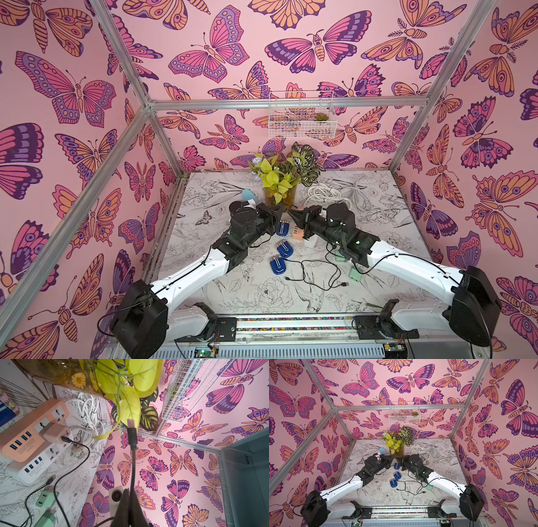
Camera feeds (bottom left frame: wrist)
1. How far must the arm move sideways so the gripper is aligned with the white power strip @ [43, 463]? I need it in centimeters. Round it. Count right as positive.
-22
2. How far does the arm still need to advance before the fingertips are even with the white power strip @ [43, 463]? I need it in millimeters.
127
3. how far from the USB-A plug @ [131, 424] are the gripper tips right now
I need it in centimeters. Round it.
7
